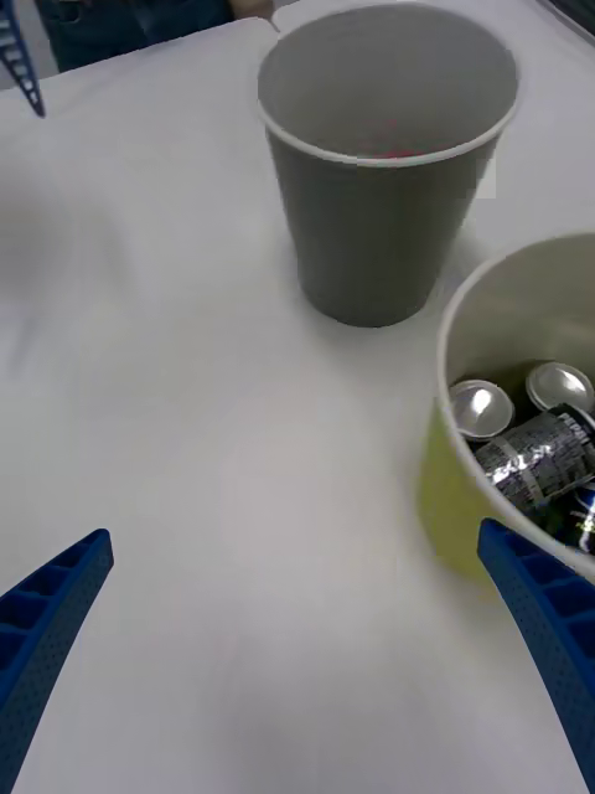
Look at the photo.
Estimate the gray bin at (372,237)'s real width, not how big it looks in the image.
187 mm
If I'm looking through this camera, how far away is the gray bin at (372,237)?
403 mm
